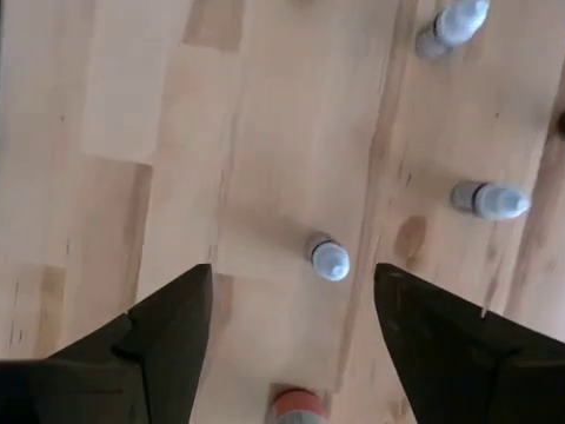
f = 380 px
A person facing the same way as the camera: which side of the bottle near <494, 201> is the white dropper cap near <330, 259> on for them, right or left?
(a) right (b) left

(b)

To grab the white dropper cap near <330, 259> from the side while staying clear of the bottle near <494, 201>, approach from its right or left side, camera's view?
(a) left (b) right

(a)

